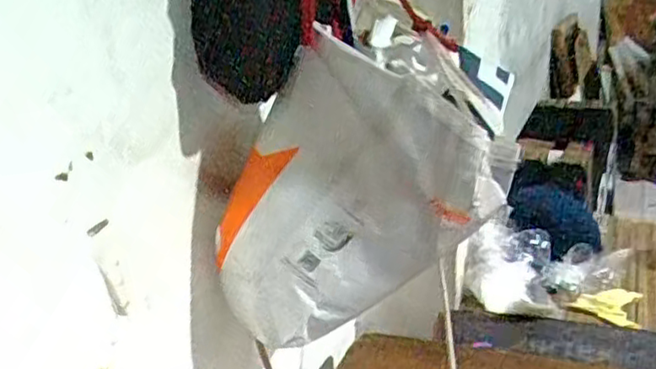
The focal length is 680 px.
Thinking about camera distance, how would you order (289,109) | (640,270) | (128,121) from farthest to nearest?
(640,270), (289,109), (128,121)

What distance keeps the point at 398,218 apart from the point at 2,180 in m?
0.332

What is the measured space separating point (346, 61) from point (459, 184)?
0.494ft

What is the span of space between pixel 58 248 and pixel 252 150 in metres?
0.213

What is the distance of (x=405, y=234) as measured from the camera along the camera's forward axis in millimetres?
636

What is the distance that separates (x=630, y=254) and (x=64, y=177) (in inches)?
37.13

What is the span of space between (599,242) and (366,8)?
0.708 meters

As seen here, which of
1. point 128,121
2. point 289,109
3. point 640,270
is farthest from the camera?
point 640,270

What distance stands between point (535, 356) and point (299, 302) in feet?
1.442

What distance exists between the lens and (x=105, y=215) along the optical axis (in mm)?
568

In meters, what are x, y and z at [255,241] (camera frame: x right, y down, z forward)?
(-0.070, 0.055, 0.658)

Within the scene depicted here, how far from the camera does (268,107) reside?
64.8 centimetres

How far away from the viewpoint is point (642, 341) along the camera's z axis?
95.4cm

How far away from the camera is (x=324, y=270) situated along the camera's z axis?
0.644 metres

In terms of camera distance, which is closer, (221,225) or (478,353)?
(221,225)

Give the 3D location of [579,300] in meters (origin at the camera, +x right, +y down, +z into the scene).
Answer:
(0.390, 0.180, 1.048)

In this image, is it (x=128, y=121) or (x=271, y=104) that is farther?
(x=271, y=104)

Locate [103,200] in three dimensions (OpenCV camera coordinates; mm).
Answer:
(-187, 14, 563)

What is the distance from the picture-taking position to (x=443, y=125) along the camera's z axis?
0.590 m

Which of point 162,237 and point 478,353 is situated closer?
point 162,237

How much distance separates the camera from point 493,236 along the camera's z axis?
111.0 cm

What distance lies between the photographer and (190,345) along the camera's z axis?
709mm

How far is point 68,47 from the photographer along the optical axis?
509 mm
